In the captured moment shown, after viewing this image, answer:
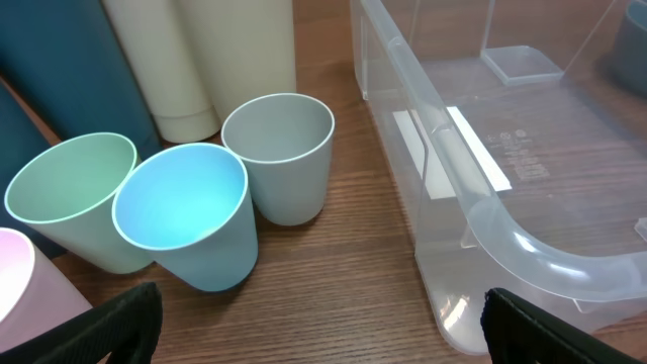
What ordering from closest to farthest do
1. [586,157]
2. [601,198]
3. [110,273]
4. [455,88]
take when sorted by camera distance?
[110,273] < [601,198] < [586,157] < [455,88]

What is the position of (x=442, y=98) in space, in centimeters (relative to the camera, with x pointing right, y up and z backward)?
(13.3, 9.6, -37.2)

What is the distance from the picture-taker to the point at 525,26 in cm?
40.1

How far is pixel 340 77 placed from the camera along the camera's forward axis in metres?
0.419

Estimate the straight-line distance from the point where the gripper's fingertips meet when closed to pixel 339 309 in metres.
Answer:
0.133

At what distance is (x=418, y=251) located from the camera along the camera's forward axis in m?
0.236

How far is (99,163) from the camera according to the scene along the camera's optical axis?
0.234 m

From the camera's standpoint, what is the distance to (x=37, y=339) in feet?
0.204

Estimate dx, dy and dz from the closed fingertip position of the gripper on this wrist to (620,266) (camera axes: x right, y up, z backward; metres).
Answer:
(0.105, 0.004, -0.019)

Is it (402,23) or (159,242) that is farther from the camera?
(402,23)

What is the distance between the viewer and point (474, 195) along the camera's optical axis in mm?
131

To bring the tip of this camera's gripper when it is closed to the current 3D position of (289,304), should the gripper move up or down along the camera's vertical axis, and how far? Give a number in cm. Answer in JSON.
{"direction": "down", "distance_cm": 4.9}

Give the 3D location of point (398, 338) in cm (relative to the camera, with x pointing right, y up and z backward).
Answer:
(4.6, -9.7, -20.4)

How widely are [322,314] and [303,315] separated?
0.013 metres

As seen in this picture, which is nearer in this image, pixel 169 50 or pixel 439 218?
pixel 439 218

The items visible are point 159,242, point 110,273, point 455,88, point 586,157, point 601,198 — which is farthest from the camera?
point 455,88

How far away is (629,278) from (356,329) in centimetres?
14.2

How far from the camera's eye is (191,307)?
22.4cm

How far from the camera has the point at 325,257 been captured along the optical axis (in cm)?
24.5

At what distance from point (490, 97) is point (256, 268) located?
314mm

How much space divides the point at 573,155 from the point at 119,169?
387 millimetres

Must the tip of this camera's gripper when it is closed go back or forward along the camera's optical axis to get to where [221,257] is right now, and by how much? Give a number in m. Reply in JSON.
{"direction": "forward", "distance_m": 0.091}

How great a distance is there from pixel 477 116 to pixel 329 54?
0.737ft

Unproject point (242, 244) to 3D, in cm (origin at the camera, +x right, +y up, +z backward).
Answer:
(-5.0, -3.7, -19.8)

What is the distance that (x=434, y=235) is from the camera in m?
0.200

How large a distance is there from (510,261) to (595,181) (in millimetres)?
238

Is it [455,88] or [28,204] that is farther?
[455,88]
